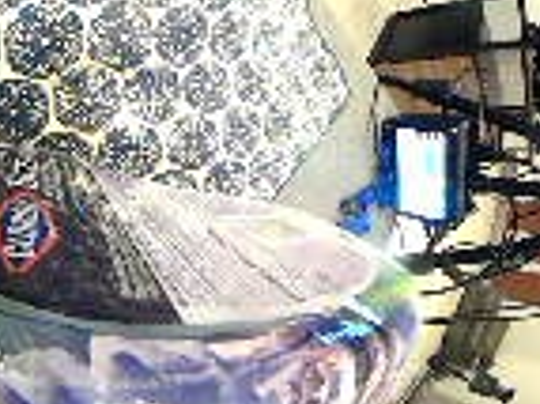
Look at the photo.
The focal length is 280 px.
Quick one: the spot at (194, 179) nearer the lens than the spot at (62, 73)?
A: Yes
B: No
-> B
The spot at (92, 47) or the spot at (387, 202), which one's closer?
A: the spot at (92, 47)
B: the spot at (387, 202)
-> A
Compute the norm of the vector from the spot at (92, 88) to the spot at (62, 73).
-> 2.0 centimeters
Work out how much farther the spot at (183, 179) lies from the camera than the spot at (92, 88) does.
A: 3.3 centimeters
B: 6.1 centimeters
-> B
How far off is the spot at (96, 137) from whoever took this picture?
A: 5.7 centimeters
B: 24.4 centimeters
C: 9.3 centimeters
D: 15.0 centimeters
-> D
